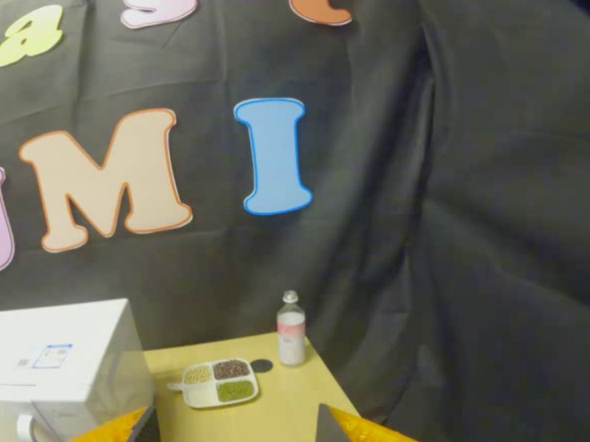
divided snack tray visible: yes
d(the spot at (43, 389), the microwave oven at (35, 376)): 3.8 cm
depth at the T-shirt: not in the image
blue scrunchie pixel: not in this picture
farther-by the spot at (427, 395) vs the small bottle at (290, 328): 16.4 cm
